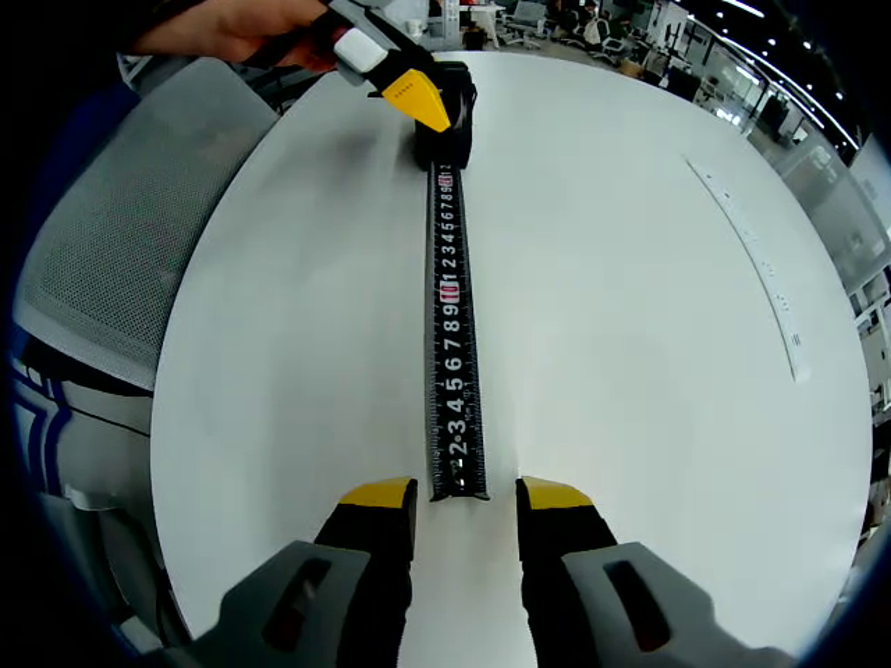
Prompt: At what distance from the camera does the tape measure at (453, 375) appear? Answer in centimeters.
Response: 13.6

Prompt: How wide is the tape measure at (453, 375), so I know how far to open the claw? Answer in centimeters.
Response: 2.4

